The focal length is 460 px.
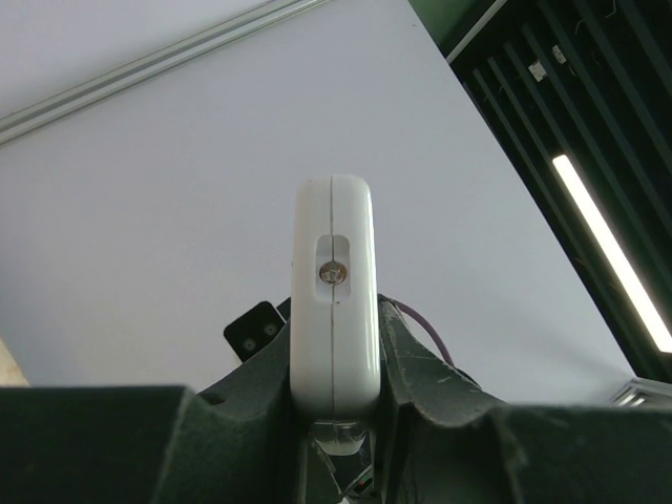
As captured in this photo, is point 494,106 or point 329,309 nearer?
point 329,309

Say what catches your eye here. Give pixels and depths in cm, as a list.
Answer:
- remote (335, 285): 9.1 cm

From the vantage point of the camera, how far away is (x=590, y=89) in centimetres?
193.8

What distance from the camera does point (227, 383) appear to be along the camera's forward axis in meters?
0.086

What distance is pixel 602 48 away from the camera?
1791mm

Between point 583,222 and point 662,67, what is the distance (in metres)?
0.974

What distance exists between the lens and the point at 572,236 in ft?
8.440

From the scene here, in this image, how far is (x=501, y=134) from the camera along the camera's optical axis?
258.8 cm

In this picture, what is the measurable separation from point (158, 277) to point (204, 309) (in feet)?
0.312

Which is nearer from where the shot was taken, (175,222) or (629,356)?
(175,222)

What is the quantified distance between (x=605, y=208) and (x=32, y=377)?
2.441m

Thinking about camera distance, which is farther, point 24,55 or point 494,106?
point 494,106

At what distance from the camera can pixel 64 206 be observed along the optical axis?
77.0 cm

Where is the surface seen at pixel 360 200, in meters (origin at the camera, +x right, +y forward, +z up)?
(0.006, 0.100, 0.011)

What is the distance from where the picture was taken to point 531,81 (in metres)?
2.196

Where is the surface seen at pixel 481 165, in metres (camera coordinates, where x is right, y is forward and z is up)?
(0.298, 0.919, 0.177)

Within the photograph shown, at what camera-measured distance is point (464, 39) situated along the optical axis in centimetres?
226.1

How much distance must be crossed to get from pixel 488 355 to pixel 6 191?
90.5 cm
